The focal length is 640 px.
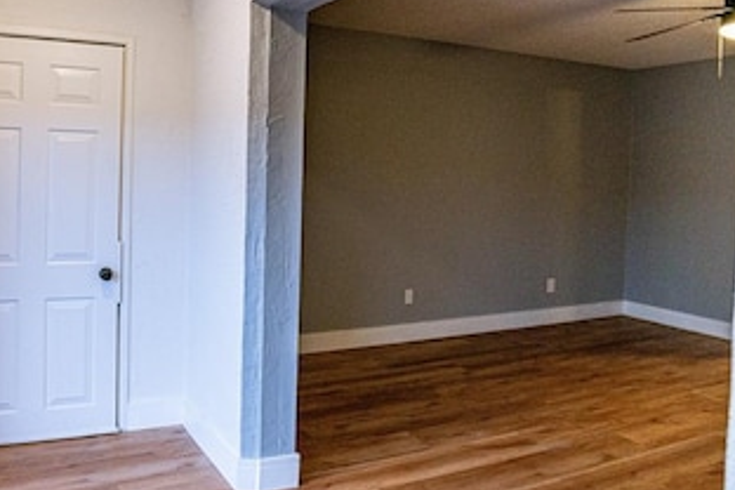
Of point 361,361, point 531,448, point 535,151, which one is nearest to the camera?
point 531,448

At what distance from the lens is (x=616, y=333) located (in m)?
6.11

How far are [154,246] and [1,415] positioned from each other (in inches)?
43.3

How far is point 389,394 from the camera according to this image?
13.8 feet

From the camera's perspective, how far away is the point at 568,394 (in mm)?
4401

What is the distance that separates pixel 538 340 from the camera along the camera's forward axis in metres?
5.74

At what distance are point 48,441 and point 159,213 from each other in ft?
4.14

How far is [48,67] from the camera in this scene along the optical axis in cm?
293

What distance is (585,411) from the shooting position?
4121 mm

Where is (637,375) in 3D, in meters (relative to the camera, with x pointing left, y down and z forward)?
(-1.84, 0.88, 4.86)

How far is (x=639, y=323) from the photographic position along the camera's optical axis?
6532 millimetres

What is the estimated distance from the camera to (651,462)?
11.3 ft

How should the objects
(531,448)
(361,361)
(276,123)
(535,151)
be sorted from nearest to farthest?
(276,123) < (531,448) < (361,361) < (535,151)

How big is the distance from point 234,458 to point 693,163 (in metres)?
5.14

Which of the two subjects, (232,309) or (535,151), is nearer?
(232,309)

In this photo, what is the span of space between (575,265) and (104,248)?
4.68 m

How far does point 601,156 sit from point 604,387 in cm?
275

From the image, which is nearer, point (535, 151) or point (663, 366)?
point (663, 366)

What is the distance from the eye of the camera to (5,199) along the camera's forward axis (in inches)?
115

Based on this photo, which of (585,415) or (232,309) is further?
(585,415)

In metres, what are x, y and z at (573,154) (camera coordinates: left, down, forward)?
(-1.91, -0.89, 6.31)

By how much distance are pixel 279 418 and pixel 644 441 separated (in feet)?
6.67

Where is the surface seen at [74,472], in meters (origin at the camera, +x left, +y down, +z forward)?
(1.34, 1.02, 2.87)
